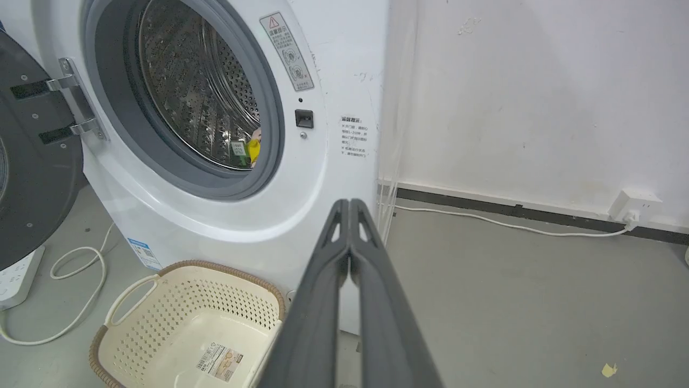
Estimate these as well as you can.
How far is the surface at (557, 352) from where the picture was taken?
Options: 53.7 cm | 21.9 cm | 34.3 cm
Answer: 53.7 cm
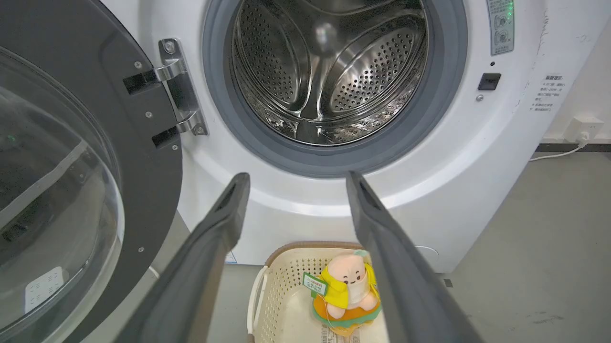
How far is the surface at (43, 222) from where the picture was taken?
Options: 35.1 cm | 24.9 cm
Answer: 24.9 cm
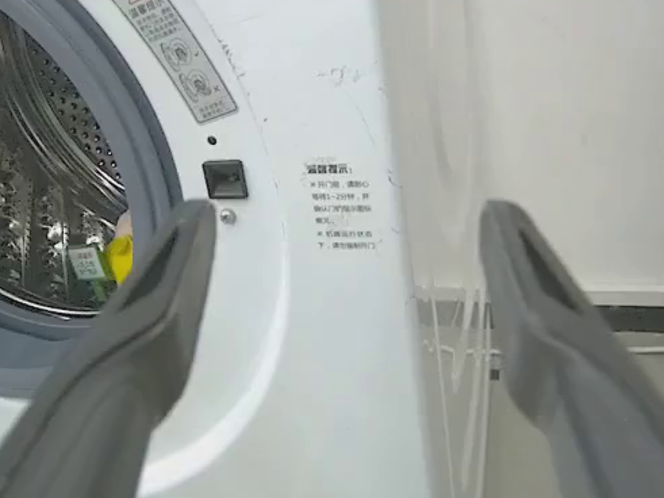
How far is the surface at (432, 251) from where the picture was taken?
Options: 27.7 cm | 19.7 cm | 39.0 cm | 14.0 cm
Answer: 39.0 cm
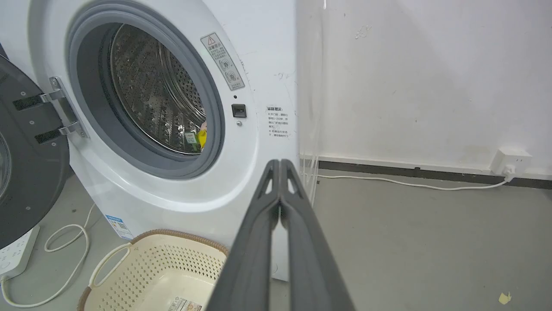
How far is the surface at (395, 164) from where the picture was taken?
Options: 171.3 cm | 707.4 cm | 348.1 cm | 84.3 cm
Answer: 84.3 cm
